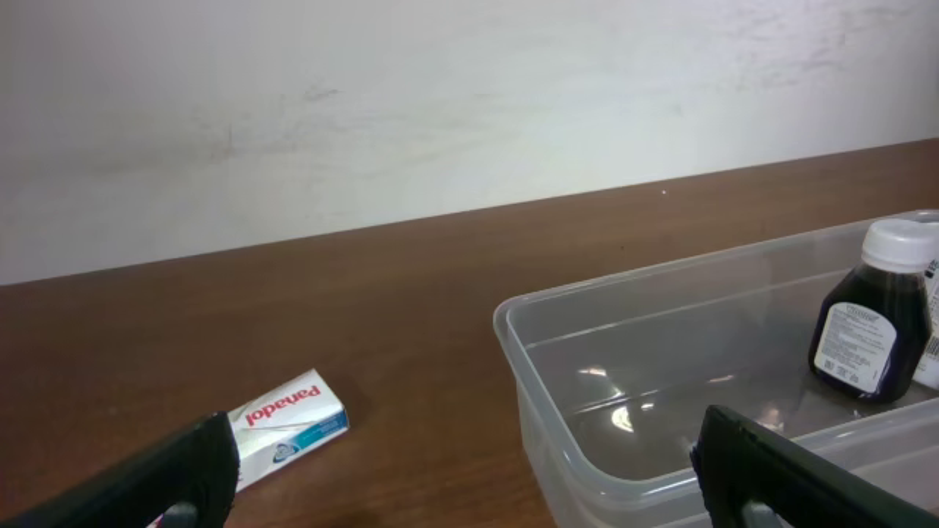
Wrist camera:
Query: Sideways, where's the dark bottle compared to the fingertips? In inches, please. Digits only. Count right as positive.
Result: +9.3
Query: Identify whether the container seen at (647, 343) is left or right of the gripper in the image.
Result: right
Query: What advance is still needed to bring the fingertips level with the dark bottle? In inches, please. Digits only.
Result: 6.4
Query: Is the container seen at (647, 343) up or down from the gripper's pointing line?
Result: down
